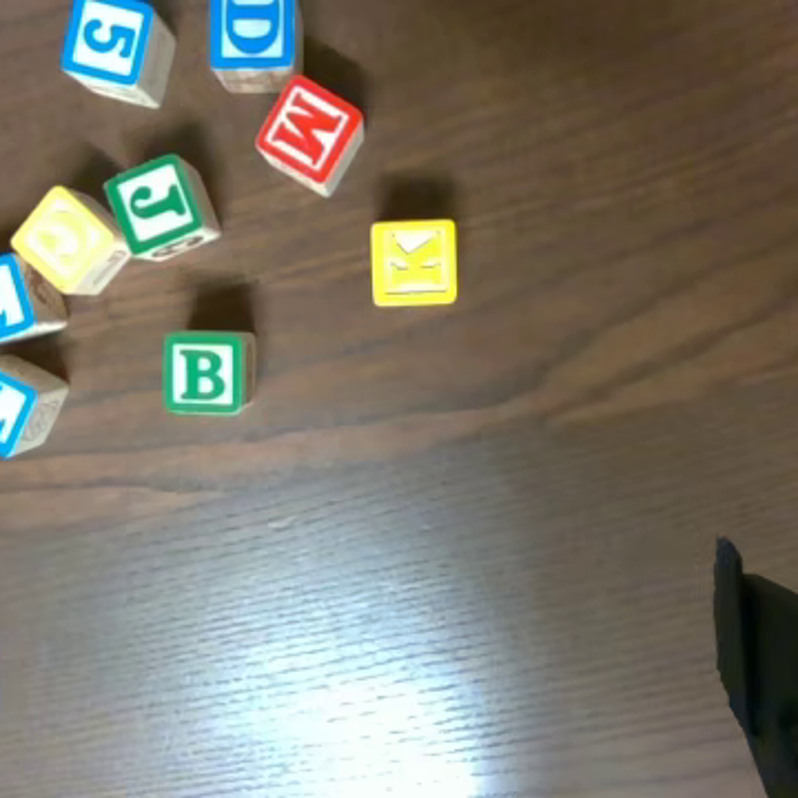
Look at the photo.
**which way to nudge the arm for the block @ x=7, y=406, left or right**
Left

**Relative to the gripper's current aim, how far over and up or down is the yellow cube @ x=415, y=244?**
1.1 in to the right / 0.5 in up

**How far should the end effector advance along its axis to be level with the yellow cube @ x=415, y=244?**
7.5 in

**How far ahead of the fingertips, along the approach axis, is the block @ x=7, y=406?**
7.1 in

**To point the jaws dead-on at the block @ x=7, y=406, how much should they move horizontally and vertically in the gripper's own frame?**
5.0 in to the left / 1.9 in down

